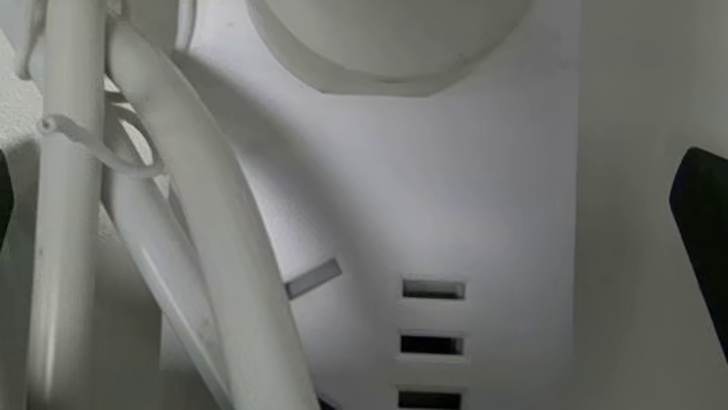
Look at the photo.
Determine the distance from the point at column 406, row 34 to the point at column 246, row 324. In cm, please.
3.4 centimetres
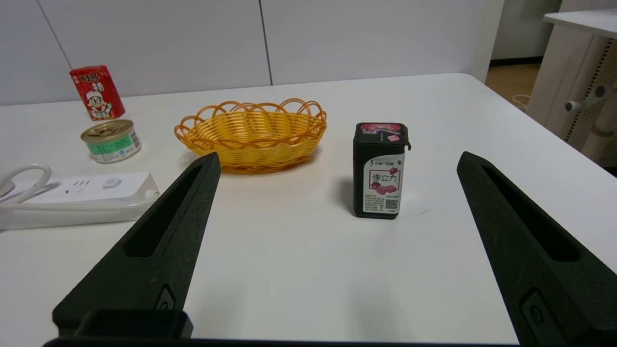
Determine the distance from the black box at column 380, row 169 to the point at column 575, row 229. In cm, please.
18.7 centimetres
